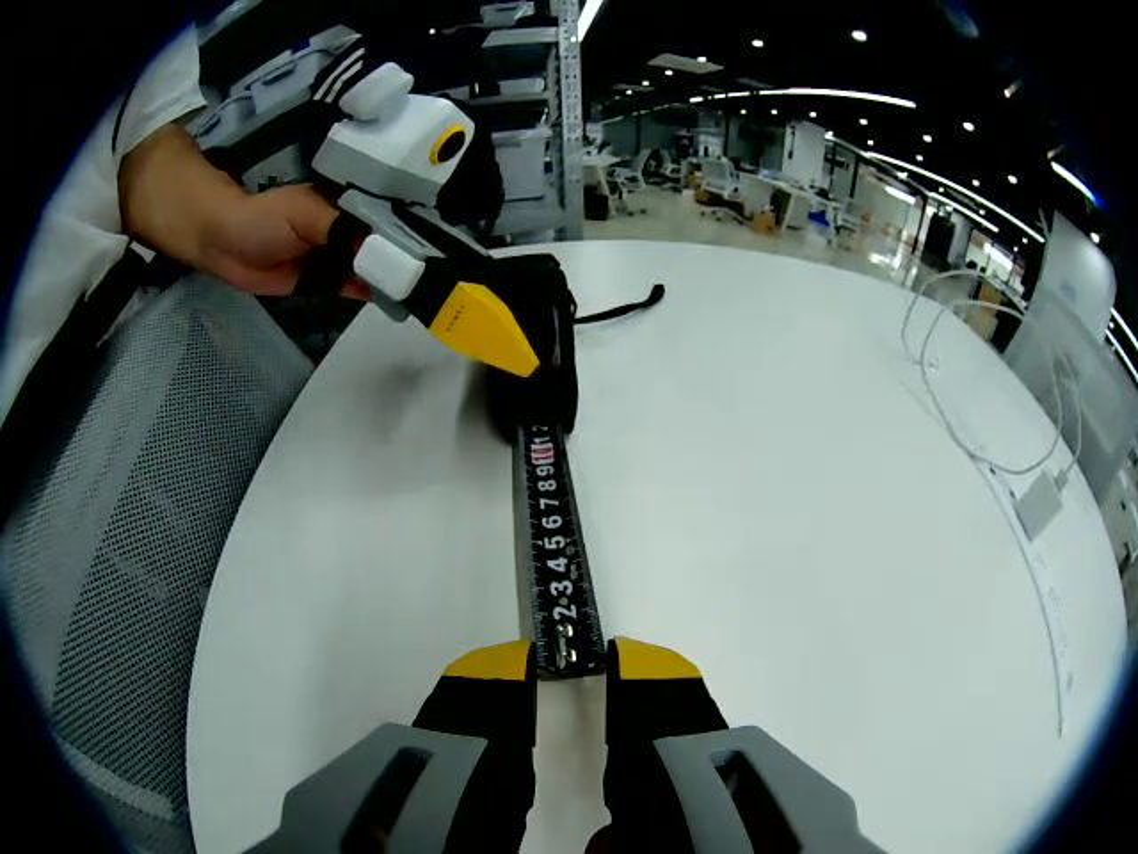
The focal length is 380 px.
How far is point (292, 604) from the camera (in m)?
0.14
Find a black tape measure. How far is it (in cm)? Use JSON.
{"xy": [562, 604], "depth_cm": 11.8}
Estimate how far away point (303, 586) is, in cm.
14.2
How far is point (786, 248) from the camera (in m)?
2.74
